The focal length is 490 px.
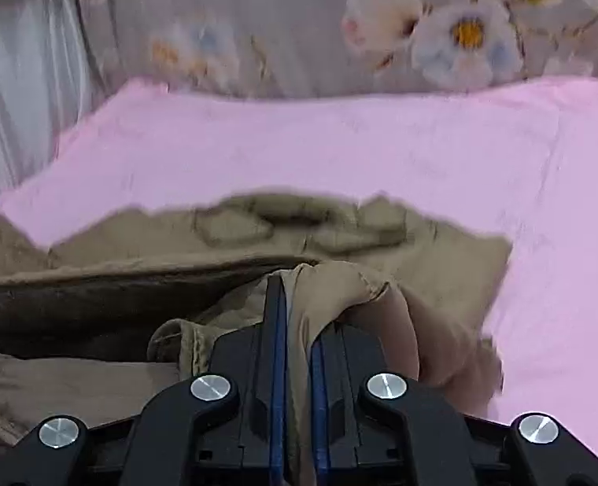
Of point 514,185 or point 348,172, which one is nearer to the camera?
point 514,185

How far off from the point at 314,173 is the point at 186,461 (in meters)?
0.734

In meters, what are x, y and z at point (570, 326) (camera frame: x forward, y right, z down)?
(0.375, 0.234, 0.080)

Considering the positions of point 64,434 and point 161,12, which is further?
point 161,12

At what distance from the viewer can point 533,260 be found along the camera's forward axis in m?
0.470

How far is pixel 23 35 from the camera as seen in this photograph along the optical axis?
0.902 meters

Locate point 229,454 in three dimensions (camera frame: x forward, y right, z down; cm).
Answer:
(7.0, -1.0, 3.3)

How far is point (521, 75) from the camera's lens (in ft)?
2.781

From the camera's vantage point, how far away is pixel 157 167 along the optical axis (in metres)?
0.905

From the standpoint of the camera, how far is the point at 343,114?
0.930 meters

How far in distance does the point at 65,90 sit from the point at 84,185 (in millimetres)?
355

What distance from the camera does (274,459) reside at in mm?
70

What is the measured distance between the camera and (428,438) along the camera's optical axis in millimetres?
67

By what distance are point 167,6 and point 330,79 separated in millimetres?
441

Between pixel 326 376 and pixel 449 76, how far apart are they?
0.945 metres

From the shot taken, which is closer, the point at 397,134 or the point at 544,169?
the point at 544,169

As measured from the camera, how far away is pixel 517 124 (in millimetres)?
773

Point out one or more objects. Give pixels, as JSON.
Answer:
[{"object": "tan quilted garment", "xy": [106, 272]}]
